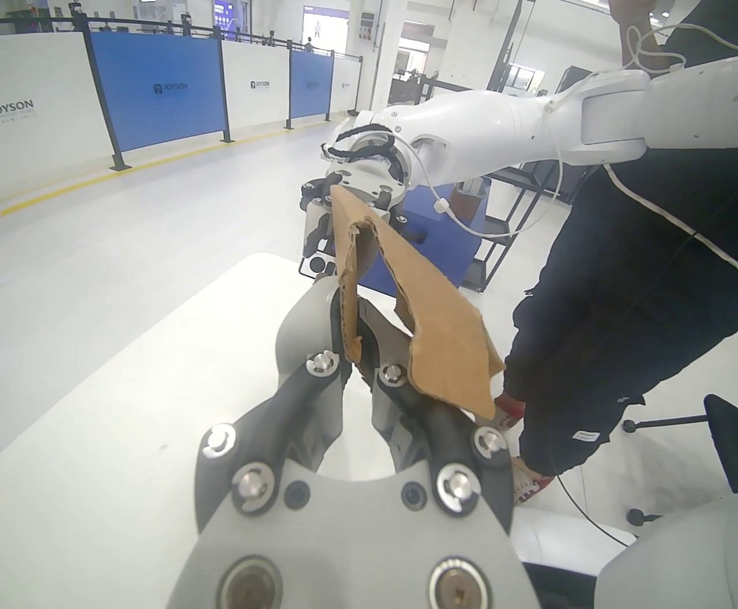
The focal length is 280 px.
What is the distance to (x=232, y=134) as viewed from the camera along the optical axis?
11.583 feet

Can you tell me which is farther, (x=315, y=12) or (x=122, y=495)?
(x=315, y=12)

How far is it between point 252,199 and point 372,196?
2545mm

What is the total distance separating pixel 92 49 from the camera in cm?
188.4

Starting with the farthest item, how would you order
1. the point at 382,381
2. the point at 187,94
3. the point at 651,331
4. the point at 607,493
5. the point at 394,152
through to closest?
the point at 187,94 → the point at 607,493 → the point at 651,331 → the point at 394,152 → the point at 382,381

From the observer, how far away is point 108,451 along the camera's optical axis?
33.9 cm

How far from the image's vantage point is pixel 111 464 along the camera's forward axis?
0.330 metres

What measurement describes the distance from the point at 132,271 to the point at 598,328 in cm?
208.3

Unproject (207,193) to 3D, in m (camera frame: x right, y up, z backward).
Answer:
(-1.332, 0.979, -2.384)

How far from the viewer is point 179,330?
1.647ft

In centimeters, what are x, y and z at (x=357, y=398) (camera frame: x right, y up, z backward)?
(-0.1, -15.8, -46.4)

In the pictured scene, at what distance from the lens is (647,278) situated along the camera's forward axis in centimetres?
47.8

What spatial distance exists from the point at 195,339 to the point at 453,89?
167.7 centimetres

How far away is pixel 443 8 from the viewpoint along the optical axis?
16.298ft

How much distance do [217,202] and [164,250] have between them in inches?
30.24

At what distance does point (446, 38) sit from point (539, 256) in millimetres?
5540

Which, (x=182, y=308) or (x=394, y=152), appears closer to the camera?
(x=394, y=152)

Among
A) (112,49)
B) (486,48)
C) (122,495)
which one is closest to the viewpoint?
(122,495)

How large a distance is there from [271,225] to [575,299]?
2030 millimetres

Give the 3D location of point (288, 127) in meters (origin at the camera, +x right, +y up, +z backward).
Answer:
(-1.124, 2.841, -4.327)

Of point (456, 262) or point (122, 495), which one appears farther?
point (456, 262)

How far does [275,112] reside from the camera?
3.971 metres

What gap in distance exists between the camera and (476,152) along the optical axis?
0.327 m
